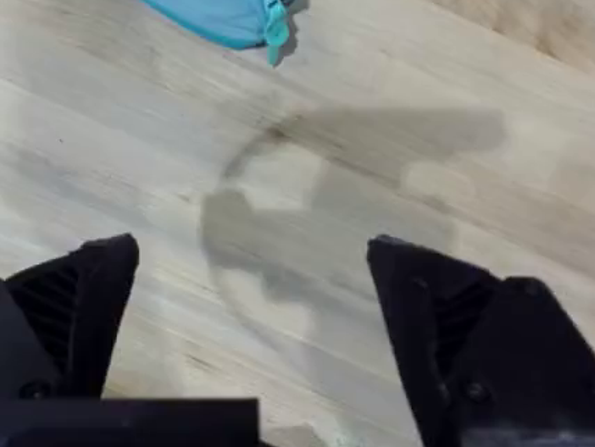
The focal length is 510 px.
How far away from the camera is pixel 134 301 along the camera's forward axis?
0.421 m

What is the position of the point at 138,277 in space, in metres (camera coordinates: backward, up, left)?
(-0.417, -0.046, 0.134)

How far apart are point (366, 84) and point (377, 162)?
0.198 feet

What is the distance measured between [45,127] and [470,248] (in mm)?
355

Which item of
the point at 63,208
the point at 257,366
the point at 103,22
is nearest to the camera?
the point at 103,22

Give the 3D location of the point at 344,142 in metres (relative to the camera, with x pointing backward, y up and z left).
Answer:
(-0.401, 0.063, -0.036)

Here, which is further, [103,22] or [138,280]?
[138,280]

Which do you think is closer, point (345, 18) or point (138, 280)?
point (345, 18)

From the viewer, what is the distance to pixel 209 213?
40.9 centimetres

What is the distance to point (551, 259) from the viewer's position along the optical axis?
42.1 cm

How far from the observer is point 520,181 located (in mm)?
409

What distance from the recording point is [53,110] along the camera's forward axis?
39.1 cm

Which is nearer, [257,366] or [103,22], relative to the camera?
[103,22]

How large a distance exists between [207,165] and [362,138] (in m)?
0.123

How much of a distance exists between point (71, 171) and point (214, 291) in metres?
0.153

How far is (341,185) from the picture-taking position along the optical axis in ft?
1.336

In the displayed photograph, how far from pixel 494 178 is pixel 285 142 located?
0.164 metres

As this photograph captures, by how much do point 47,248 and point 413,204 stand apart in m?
0.302

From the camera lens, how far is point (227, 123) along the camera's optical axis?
1.300 feet

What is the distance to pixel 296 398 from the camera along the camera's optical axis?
1.440 ft

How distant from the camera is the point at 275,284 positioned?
0.421 m

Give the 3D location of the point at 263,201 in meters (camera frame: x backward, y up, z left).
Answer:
(-0.408, 0.018, 0.028)

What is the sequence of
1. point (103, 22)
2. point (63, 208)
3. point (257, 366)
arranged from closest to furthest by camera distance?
point (103, 22) < point (63, 208) < point (257, 366)
